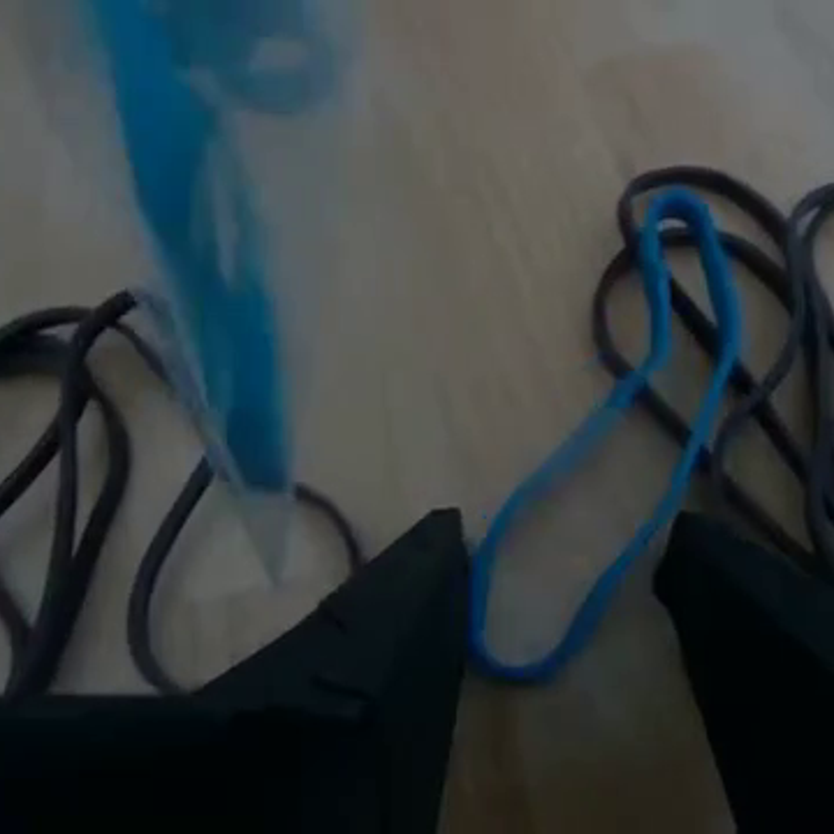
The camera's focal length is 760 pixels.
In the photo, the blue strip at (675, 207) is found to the right of the gripper.
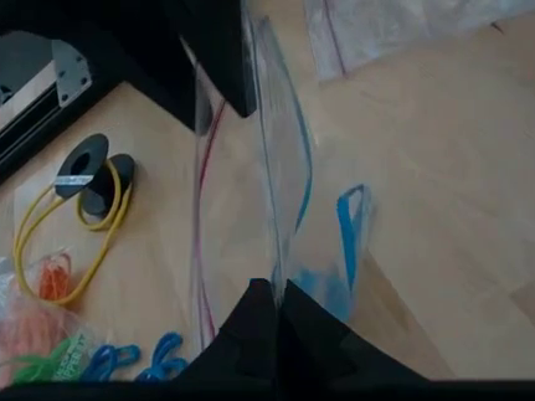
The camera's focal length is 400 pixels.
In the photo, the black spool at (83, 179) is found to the left of the gripper.
